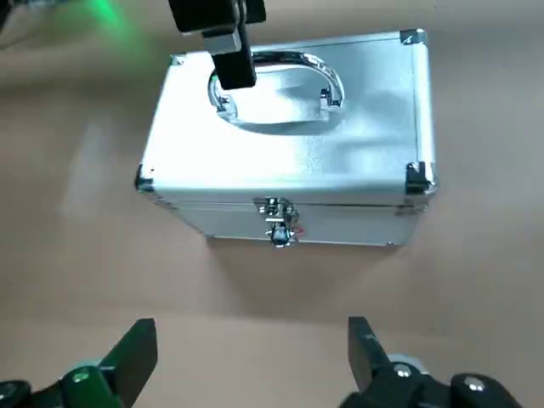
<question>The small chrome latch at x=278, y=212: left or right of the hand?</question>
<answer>Right, that's it.</answer>
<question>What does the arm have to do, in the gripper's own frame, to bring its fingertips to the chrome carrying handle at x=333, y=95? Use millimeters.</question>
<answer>In the end effector's own frame, reaching the chrome carrying handle at x=333, y=95 takes a move of 56 millimeters right, 128 millimeters up and 118 millimeters forward.</answer>
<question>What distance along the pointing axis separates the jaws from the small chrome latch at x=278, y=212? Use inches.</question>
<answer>5.1 inches ahead.</answer>
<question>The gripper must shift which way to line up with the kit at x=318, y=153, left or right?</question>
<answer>Confirmed: right.</answer>
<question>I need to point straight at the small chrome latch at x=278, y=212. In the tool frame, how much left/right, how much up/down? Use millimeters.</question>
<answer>Aligning the claw with the small chrome latch at x=278, y=212 in gripper coordinates takes 13 millimeters right and 34 millimeters up.</answer>
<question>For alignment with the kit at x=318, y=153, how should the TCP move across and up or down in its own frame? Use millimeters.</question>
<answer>In the gripper's own frame, pointing the fingers straight at the kit at x=318, y=153 calls for a shift of 44 millimeters right and 83 millimeters up.</answer>
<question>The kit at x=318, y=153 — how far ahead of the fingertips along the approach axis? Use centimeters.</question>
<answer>Around 11.4 centimeters forward.</answer>
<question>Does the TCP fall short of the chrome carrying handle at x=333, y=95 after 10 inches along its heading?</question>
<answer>No</answer>
